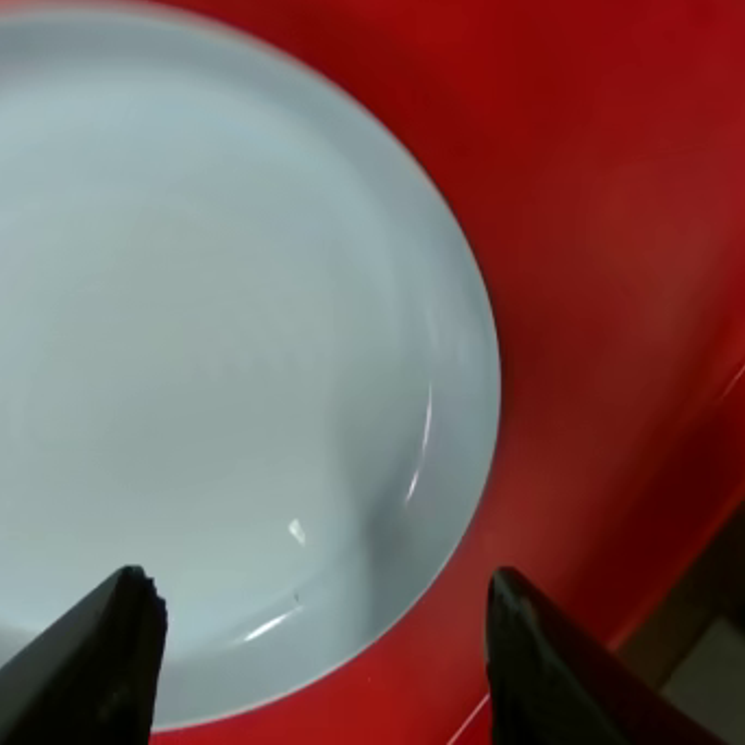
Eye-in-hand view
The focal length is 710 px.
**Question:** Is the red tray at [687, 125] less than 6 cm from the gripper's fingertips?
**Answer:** no

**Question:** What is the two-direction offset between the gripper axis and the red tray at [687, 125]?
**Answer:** right by 9.1 cm, then up by 4.7 cm

